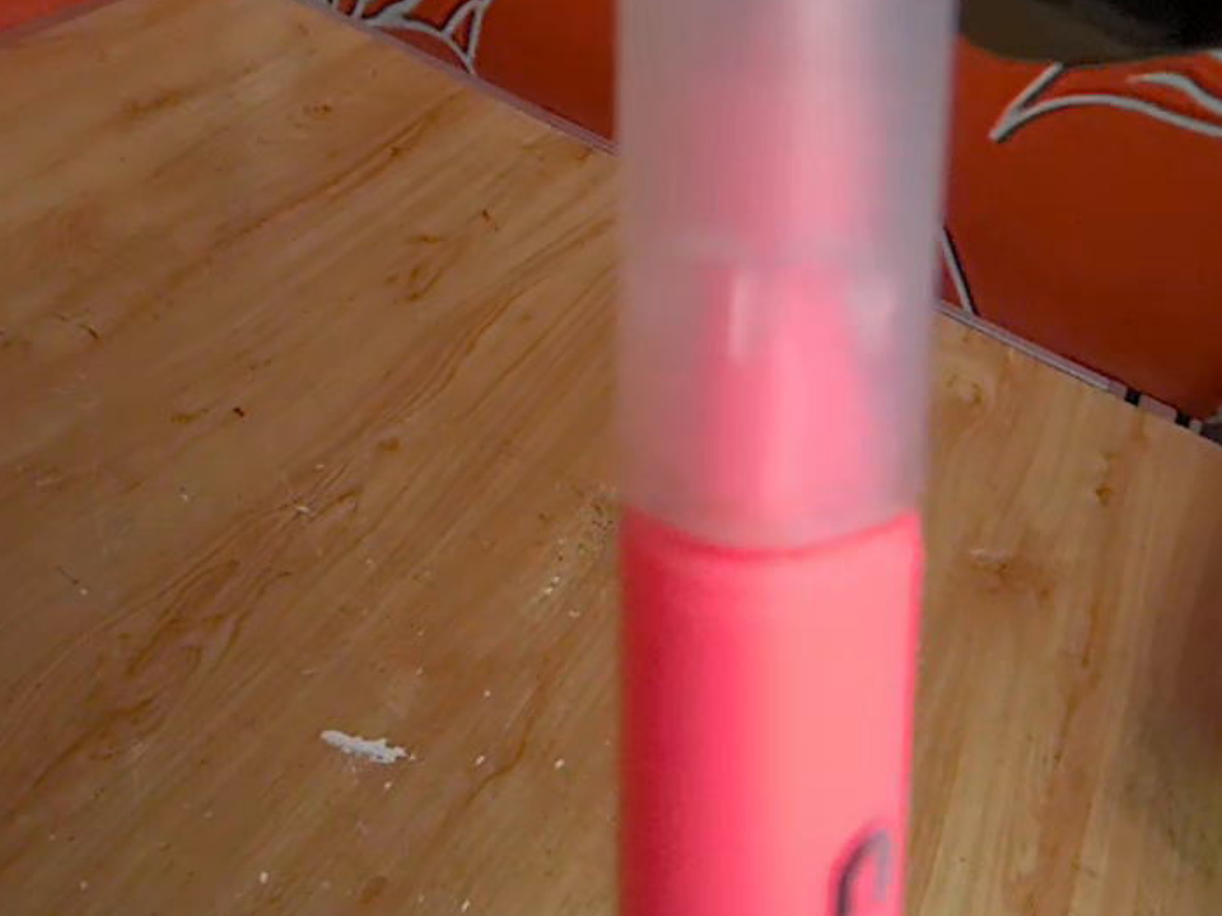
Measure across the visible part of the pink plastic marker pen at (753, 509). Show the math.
Actual size ≈ 1.4 cm
Edges: (623, 502), (918, 519)
Apparent size = √((918 - 623)² + (519 - 502)²) = 295 px
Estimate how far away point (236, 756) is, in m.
0.385
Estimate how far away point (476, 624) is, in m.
0.443
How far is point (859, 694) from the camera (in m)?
0.055
